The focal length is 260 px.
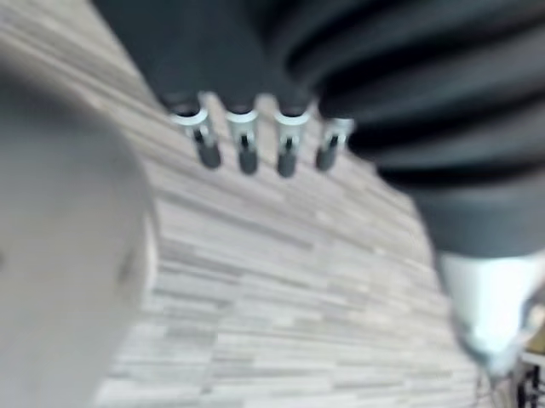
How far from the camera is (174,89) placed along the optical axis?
7.0 centimetres

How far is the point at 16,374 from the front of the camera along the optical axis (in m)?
0.126

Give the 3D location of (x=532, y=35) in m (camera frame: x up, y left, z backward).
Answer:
(0.049, -0.070, -0.069)

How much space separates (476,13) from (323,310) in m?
0.842

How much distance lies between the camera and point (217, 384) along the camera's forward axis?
2.085 feet

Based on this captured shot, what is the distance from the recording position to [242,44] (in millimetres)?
63

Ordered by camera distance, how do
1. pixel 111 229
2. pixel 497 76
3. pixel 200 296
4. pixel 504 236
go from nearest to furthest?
pixel 497 76, pixel 504 236, pixel 111 229, pixel 200 296

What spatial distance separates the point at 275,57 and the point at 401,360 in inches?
50.73

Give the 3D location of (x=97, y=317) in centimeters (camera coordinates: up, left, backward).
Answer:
(-6.9, 12.0, -17.0)

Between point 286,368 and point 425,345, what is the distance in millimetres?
792

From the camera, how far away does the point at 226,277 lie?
25.85 inches

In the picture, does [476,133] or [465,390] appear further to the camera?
[465,390]

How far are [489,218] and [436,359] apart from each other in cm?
146.5

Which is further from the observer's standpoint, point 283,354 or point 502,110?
point 283,354

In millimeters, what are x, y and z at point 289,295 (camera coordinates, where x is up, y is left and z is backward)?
(-243, -32, -755)

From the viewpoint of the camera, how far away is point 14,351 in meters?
0.125

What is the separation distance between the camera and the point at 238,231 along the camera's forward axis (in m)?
0.677

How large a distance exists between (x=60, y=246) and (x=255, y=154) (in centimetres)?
12.1

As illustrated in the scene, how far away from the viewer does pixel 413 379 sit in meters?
1.107

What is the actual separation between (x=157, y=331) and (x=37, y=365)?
19.22 inches

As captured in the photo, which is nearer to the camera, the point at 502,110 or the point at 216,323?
the point at 502,110

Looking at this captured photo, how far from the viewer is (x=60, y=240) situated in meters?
0.144

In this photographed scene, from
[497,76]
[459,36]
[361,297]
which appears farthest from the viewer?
[361,297]
